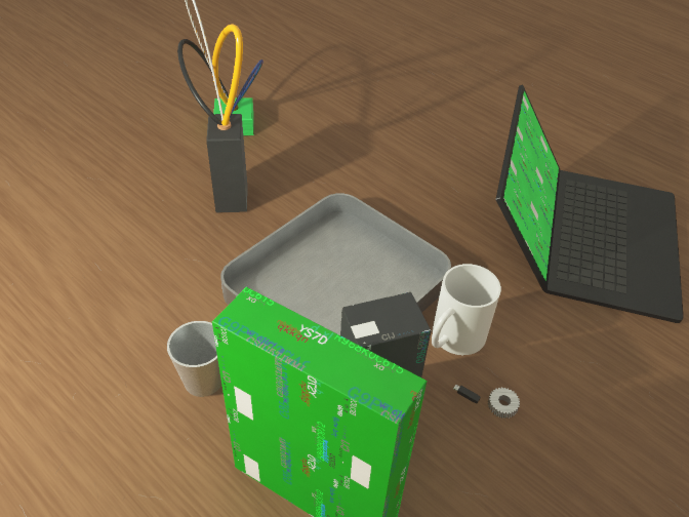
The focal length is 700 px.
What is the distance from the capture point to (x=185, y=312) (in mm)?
1069

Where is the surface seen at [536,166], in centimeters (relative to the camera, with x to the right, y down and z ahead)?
(33.1, -15.8, 119.8)

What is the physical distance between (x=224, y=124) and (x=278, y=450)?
56.5 centimetres

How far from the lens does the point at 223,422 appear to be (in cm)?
94.1

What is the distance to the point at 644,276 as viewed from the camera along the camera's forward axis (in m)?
1.14

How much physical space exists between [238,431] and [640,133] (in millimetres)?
1072

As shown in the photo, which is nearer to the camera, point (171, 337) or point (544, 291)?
point (171, 337)

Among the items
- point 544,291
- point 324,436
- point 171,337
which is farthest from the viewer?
point 544,291

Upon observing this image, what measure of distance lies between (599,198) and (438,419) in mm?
570

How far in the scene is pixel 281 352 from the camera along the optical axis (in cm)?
65.7

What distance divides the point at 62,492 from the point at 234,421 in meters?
0.25

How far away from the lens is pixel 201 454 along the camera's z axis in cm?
90.7

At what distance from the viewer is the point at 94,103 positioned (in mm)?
1442

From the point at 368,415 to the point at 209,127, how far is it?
663mm

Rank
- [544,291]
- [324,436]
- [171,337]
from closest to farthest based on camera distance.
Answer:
1. [324,436]
2. [171,337]
3. [544,291]

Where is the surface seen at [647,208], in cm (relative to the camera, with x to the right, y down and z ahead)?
(55.0, -9.0, 125.9)

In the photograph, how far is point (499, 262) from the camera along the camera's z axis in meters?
1.17

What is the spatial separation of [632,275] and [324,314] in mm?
512

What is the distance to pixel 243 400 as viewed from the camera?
29.70 inches

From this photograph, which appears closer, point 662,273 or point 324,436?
point 324,436

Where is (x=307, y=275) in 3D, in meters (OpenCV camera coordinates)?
(-0.061, 0.027, 1.127)

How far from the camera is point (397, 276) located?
1.13 m
